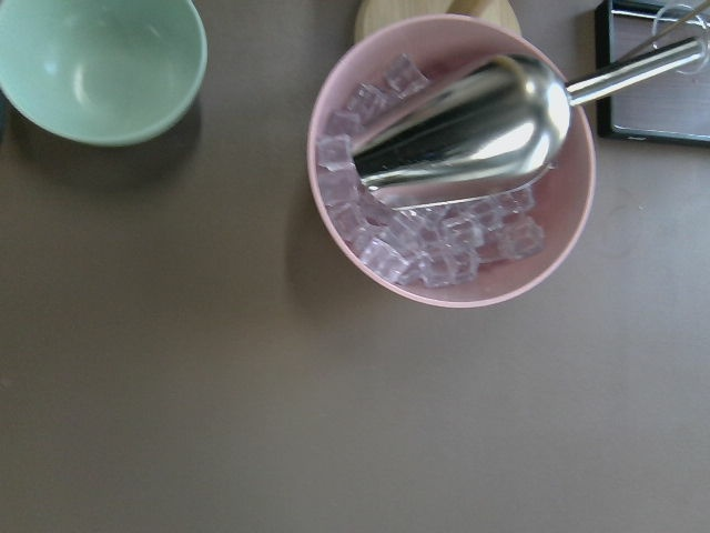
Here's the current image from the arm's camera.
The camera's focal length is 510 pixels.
Which one is closer to the lens, pixel (678,227) or pixel (292,489), in this image?
(1) pixel (678,227)
(2) pixel (292,489)
2
What's the range from the camera to pixel (202,278)?
(1) 18 cm
(2) 39 cm
2
Compute the depth of pixel (48,213) in camera coordinates.
(1) 67 cm
(2) 38 cm
2
Pixel (47,81) and pixel (48,213): distance?
(1) 6 cm
(2) 9 cm
2
